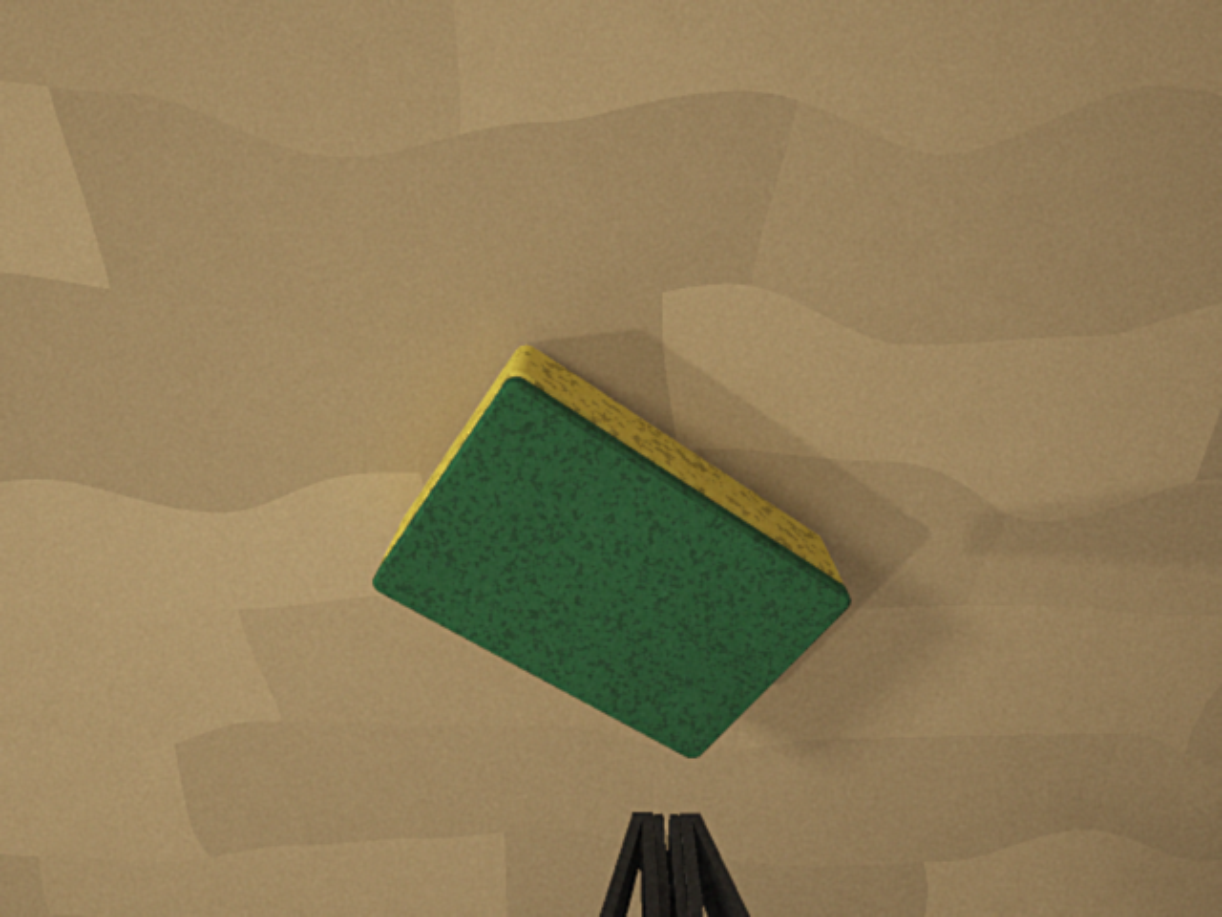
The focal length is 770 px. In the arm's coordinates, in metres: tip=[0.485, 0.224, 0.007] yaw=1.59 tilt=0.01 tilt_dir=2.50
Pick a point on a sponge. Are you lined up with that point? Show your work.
Sponge: pixel (610, 560)
Where the gripper would land: (647, 613)
Offset right in the image ≈ -0.009 m
Offset up in the image ≈ 0.014 m
Image right, in the arm's axes = (cos(yaw), sin(yaw)) = (cos(1.59), sin(1.59)) = (-0.019, 1.000)
Image up, in the arm's axes = (-sin(yaw), cos(yaw)) = (-1.000, -0.019)
Move = offset right · image right + offset up · image up = -0.009 · (-0.019, 1.000) + 0.014 · (-1.000, -0.019) = (-0.014, -0.009) m
New position = tip + move = (0.485, 0.224) + (-0.014, -0.009) = (0.471, 0.215) m
Length of the move = √((-0.014)² + (-0.009)²) = 0.017 m
Lined up (within 0.02 m)? 0.017 < 0.02, so yes
